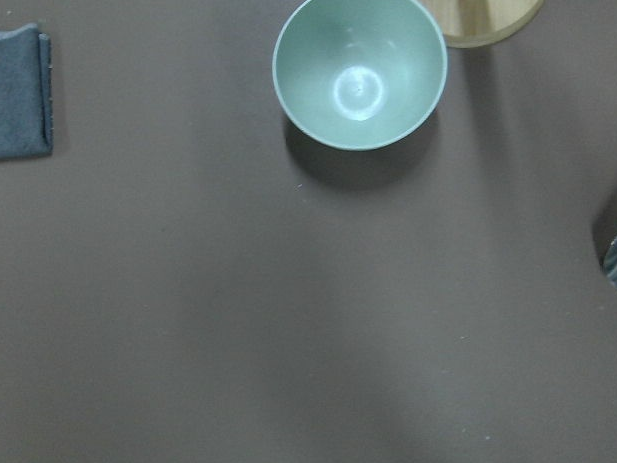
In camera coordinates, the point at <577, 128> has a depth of 38.8 cm.
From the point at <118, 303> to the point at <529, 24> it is 44.1 cm.
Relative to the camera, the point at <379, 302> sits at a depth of 39.6 cm.
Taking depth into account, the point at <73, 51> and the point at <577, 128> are 46.6 cm apart.
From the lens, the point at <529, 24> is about 39.9 cm away.
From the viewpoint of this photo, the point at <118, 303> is 42.3 cm away.
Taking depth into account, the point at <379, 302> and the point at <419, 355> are 5.5 cm apart.
